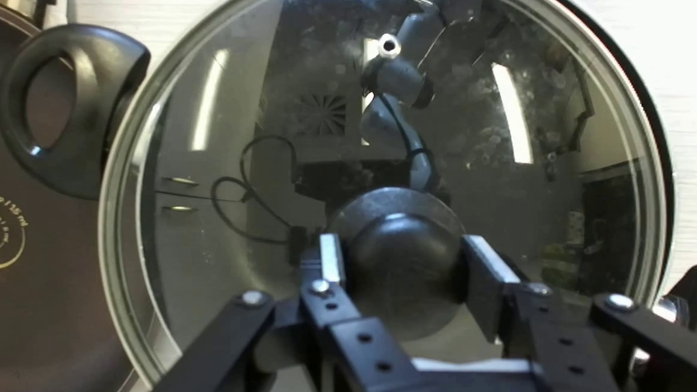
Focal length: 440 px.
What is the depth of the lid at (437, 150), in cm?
20.6
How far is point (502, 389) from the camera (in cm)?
9.2
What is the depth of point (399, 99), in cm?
20.6
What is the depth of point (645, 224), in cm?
21.4
